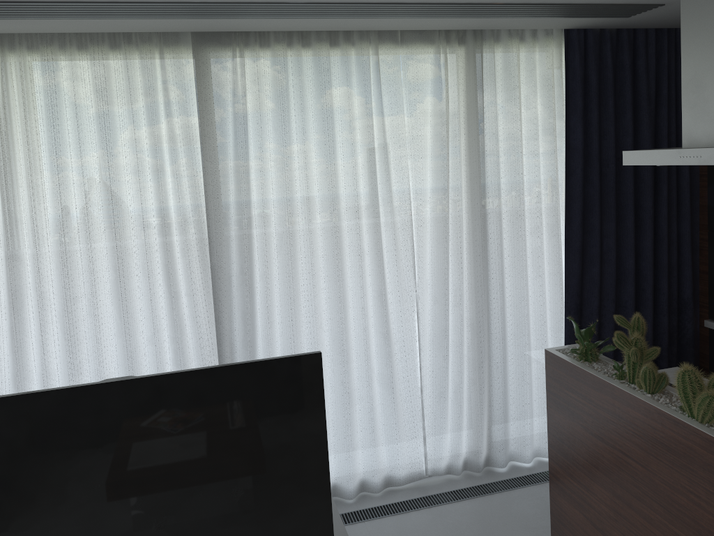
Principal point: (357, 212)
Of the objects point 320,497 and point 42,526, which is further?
point 320,497

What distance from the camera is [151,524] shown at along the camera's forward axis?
1870 millimetres

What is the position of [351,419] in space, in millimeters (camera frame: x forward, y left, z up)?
(3390, 29, -1137)

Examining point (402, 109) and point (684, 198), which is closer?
point (402, 109)

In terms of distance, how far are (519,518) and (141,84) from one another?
9.61 ft

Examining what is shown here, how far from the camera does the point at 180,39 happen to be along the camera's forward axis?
307cm

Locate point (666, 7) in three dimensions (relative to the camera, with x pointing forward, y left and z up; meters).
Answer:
(3.08, -1.55, 1.03)

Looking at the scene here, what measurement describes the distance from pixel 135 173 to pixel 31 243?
587 millimetres

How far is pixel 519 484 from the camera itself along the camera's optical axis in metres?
3.52

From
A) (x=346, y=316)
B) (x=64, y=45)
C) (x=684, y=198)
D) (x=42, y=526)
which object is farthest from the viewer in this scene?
(x=684, y=198)

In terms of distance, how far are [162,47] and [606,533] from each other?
9.65 feet

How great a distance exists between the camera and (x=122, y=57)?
3036 millimetres

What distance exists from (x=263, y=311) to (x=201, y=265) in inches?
15.9

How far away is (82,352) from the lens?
3.07m

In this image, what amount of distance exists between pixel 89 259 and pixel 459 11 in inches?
84.3

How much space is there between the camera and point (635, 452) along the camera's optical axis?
2.30 meters

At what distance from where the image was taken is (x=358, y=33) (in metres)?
3.25

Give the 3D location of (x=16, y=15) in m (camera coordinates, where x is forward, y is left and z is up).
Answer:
(2.47, 1.36, 0.79)

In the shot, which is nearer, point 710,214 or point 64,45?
point 64,45

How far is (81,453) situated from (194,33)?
2.04 m

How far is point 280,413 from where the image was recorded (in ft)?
6.39

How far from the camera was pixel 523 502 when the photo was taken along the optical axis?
3.31m

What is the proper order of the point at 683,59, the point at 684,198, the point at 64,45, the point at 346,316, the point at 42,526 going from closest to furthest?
the point at 42,526 → the point at 683,59 → the point at 64,45 → the point at 346,316 → the point at 684,198
